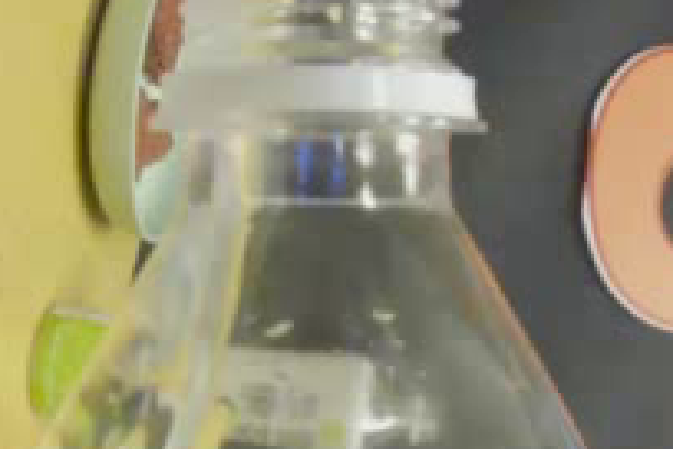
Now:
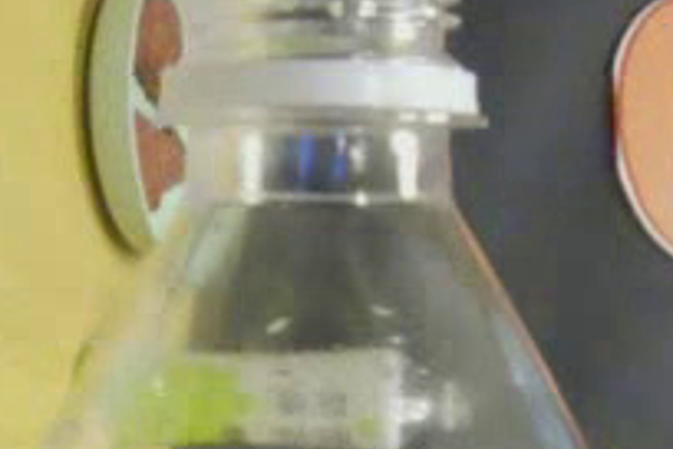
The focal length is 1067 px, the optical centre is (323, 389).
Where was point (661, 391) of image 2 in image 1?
[588, 433]
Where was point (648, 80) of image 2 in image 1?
[624, 129]
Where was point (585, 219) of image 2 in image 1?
[543, 260]
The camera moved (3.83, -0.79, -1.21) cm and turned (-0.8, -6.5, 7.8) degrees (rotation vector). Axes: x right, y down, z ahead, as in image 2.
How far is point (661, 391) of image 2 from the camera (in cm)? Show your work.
Same point in image 1: (588, 433)
Lens distortion: too large to triangulate
Depth by eye ~ 79.9 cm
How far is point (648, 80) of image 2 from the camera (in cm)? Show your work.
Same point in image 1: (624, 129)
Lens distortion: too large to triangulate
Depth by eye ~ 83.5 cm
